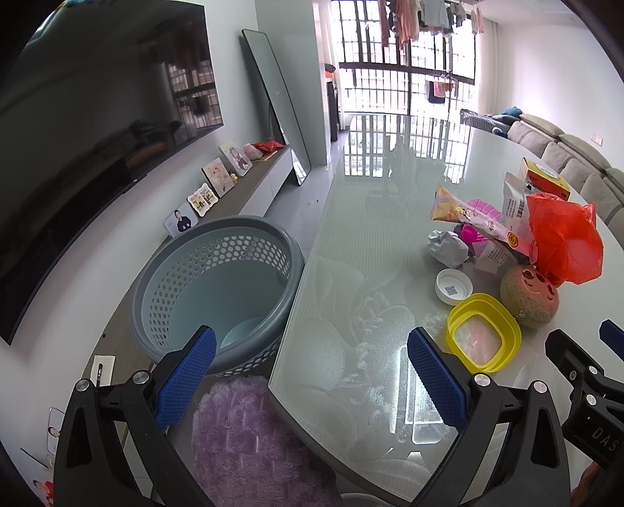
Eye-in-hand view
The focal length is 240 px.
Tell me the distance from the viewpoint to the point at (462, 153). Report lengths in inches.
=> roughly 20.1 inches
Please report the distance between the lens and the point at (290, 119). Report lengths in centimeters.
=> roughly 184.9 centimeters
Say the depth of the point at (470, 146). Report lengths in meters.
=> roughly 0.566 meters
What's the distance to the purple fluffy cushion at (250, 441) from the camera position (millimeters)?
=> roughly 164 millimeters
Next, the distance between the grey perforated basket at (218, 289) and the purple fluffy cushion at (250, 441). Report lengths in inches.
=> roughly 12.5 inches
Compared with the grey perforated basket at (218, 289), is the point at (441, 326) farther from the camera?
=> no
